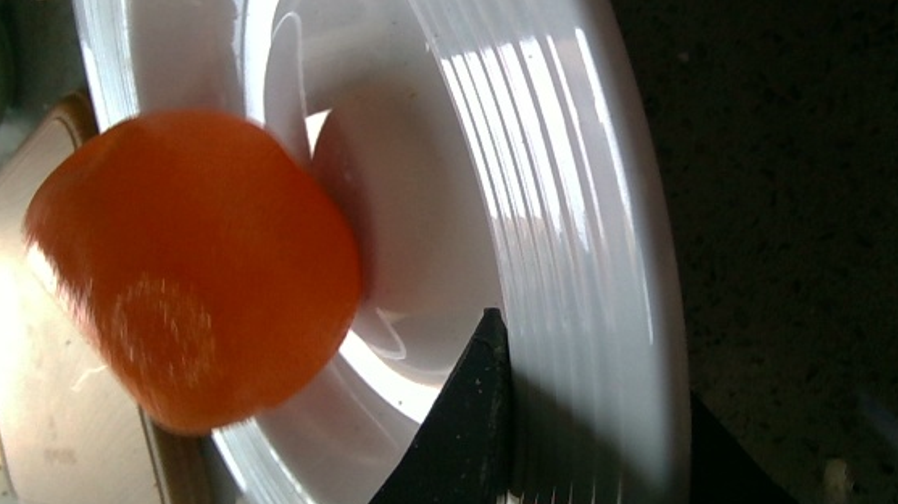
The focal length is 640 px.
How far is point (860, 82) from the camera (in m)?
0.100
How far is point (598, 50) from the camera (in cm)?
5.7
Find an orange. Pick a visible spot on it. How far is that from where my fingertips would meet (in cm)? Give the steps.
Where the fingertips would meet: pixel (558, 328), depth ≈ 10.0 cm
Orange: pixel (205, 264), depth ≈ 12.8 cm
Forward = object depth − fingertip depth = 12.8 − 10.0 = 2.8 cm
Right of the fingertips ≈ -6.9 cm
Down from the fingertips ≈ -0.6 cm
Straight-line distance = √(forward² + right² + down²) = √(2.8² + (-6.9)² + (-0.6)²) = 7.5 cm
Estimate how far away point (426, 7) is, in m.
0.073
